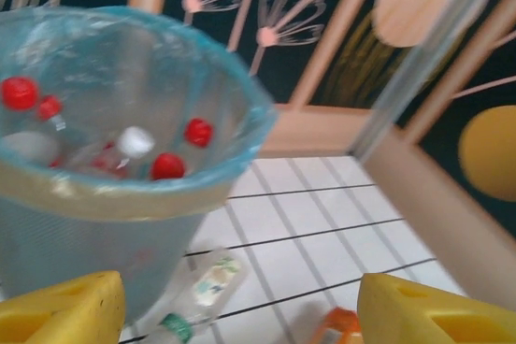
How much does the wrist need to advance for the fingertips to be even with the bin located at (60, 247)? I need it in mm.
155 millimetres
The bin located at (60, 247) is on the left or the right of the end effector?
left
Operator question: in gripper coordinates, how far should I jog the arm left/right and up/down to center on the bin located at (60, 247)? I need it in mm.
139 millimetres to the left, then 119 millimetres down
